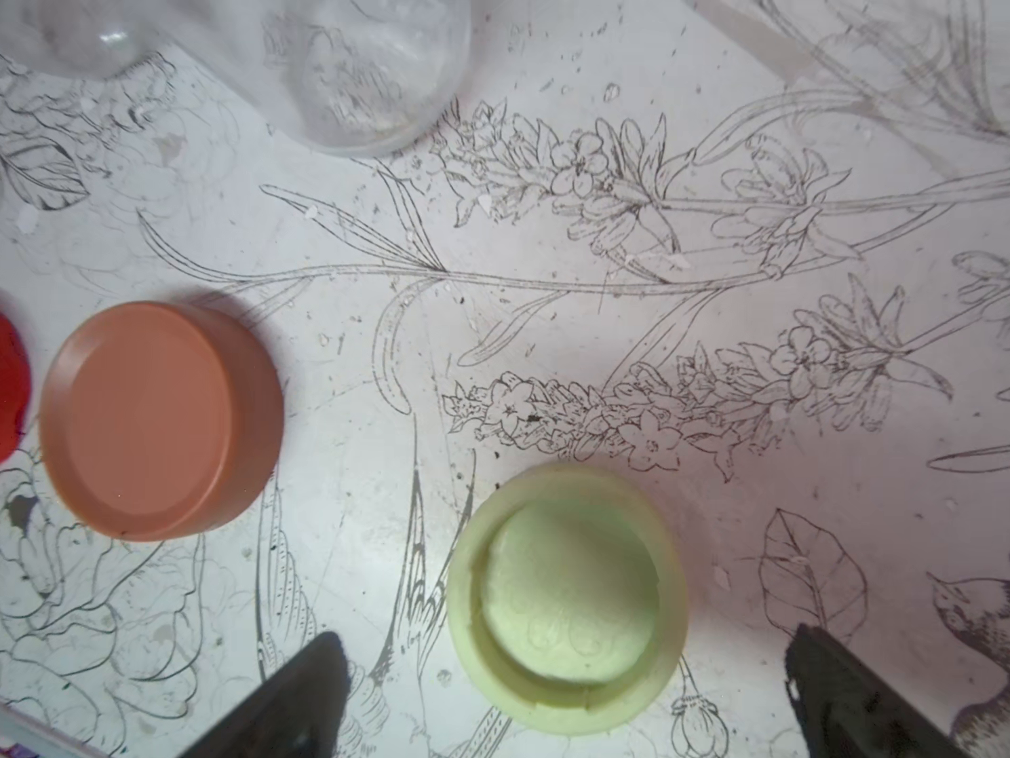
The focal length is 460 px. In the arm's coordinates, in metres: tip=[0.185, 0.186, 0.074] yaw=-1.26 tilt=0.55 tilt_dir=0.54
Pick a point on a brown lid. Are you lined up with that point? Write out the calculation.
Brown lid: pixel (158, 419)
Where the gripper would land: (594, 574)
Gap right in the image: about -0.155 m
Gap up in the image: about 0.047 m
Image right, in the arm's axes = (cos(yaw), sin(yaw)) = (cos(-1.26), sin(-1.26)) = (0.306, -0.952)
Image up, in the arm's axes = (-sin(yaw), cos(yaw)) = (0.952, 0.306)
Move = gap right * image right + gap up * image up = -0.155 * (0.306, -0.952) + 0.047 * (0.952, 0.306) = (-0.003, 0.162) m
Goal = tip + move = (0.185, 0.186) + (-0.003, 0.162) = (0.182, 0.348) m
Length of the move = sqrt((-0.003)^2 + 0.162^2) = 0.162 m
Lined up (within 0.02 m)? 0.162 >= 0.02, so no
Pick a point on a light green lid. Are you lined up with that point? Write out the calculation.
Light green lid: pixel (566, 598)
Where the gripper would land: (594, 574)
Gap right in the image: about -0.010 m
Gap up in the image: about -0.008 m
Image right, in the arm's axes = (cos(yaw), sin(yaw)) = (cos(-1.26), sin(-1.26)) = (0.306, -0.952)
Image up, in the arm's axes = (-sin(yaw), cos(yaw)) = (0.952, 0.306)
Move = gap right * image right + gap up * image up = -0.010 * (0.306, -0.952) + (-0.008) * (0.952, 0.306) = (-0.011, 0.007) m
Goal = tip + move = (0.185, 0.186) + (-0.011, 0.007) = (0.174, 0.193) m
Length of the move = sqrt((-0.011)^2 + 0.007^2) = 0.013 m
Lined up (within 0.02 m)? 0.013 < 0.02, so yes
